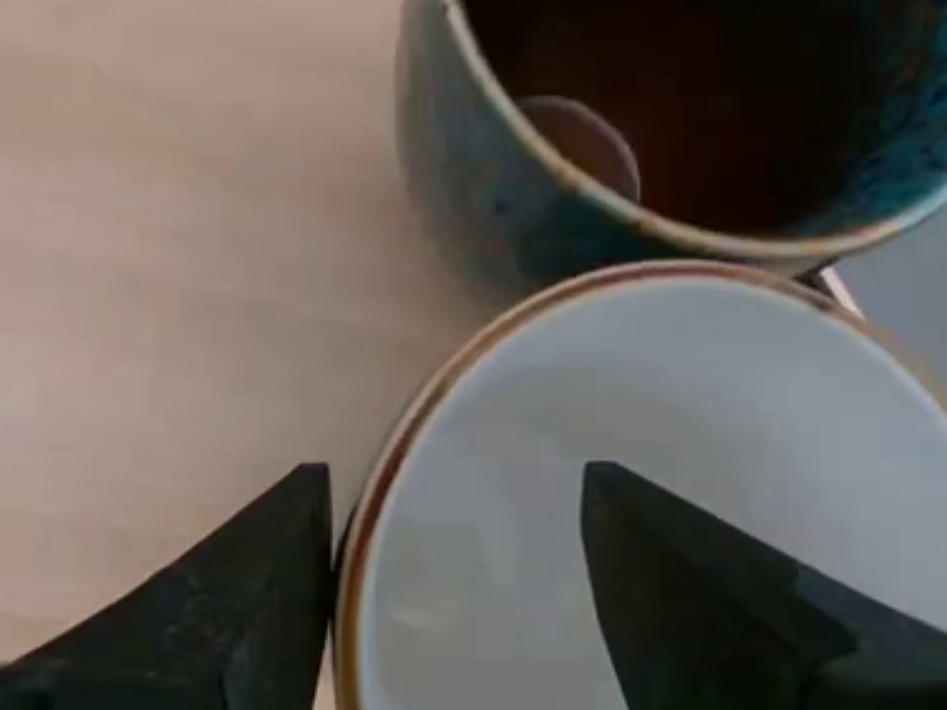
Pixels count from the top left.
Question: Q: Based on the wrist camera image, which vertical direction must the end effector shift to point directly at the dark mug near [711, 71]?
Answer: up

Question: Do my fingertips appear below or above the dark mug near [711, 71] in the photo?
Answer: below

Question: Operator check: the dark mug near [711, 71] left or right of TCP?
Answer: right

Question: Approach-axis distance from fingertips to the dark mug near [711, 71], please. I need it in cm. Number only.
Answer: 10.3

